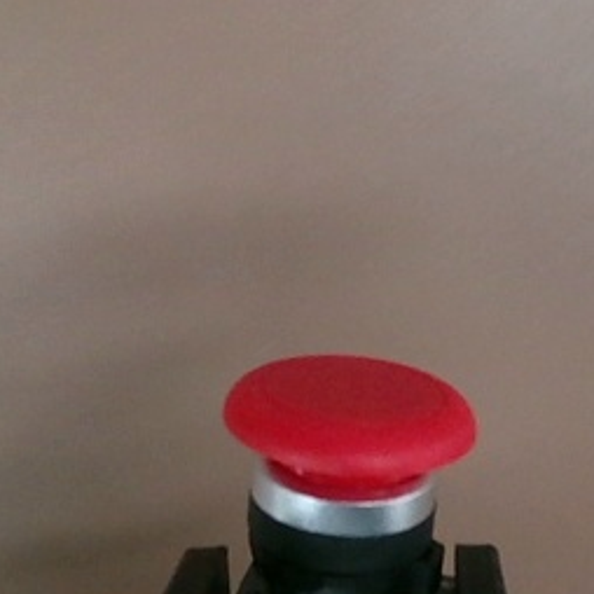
Determine whether the red button at (349, 429) is narrower than 67 mm. Yes or no?
Answer:
Yes
Find the depth of the red button at (349, 429). Roughly is fine.
Answer:
129 mm
